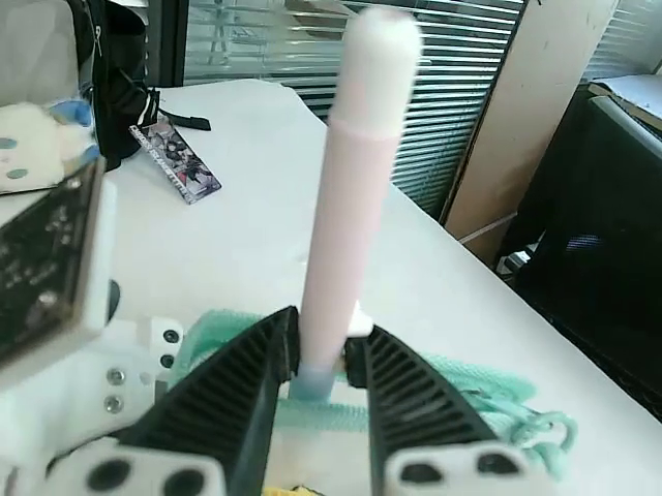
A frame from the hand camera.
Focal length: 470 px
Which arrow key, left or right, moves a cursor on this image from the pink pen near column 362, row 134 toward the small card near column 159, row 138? left
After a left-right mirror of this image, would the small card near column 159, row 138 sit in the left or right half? right
